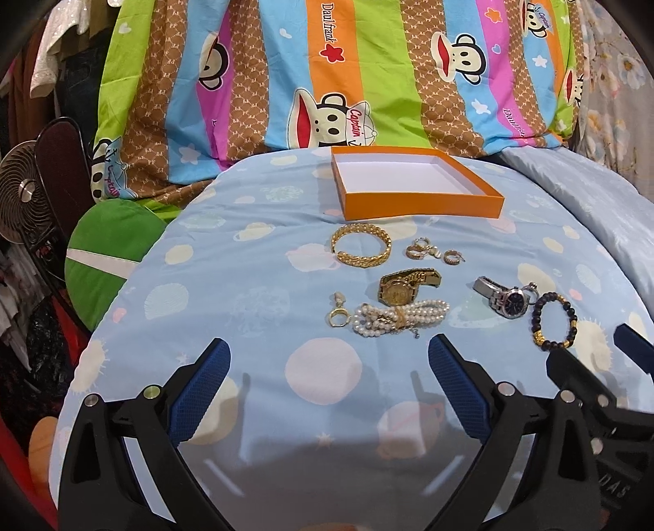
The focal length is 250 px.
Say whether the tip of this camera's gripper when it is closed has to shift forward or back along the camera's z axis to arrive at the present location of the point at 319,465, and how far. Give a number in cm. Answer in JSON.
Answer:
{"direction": "back", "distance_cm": 3.0}

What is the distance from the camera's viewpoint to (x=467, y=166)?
1.402 feet

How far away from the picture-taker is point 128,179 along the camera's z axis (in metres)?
0.420

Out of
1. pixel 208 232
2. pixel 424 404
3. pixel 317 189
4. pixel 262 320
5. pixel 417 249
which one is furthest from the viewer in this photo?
pixel 317 189

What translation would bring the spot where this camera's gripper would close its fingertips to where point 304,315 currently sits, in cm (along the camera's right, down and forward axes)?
(-1.6, 0.1, 4.8)

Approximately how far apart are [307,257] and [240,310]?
0.078 metres

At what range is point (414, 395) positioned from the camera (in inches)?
5.03

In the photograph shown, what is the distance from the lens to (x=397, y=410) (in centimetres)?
12.2

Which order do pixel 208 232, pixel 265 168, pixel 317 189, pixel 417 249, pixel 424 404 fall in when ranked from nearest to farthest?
pixel 424 404 < pixel 417 249 < pixel 208 232 < pixel 317 189 < pixel 265 168

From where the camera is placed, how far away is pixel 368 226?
252 millimetres

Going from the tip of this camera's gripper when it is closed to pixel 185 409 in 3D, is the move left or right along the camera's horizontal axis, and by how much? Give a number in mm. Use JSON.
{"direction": "left", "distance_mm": 48}

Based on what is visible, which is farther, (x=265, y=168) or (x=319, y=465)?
(x=265, y=168)

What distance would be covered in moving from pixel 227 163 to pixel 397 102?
1.511 feet

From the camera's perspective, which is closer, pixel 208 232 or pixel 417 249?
pixel 417 249

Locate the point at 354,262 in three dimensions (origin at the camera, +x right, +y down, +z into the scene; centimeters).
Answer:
(2.4, -0.3, 21.5)

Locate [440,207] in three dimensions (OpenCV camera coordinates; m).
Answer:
(0.129, -0.066, 0.259)

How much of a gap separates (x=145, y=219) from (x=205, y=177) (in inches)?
7.97

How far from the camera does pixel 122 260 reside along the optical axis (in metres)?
0.366

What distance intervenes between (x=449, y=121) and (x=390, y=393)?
66.3 centimetres

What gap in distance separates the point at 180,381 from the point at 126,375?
123 millimetres

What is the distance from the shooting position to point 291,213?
288 millimetres

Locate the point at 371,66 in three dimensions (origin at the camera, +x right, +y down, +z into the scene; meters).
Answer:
(0.118, -0.522, 0.499)

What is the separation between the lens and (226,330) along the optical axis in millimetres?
169

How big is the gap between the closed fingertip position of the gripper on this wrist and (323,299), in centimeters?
5.9

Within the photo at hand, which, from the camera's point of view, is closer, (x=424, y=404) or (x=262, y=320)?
(x=424, y=404)

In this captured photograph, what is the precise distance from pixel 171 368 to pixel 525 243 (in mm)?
369

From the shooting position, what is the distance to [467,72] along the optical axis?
0.492 metres
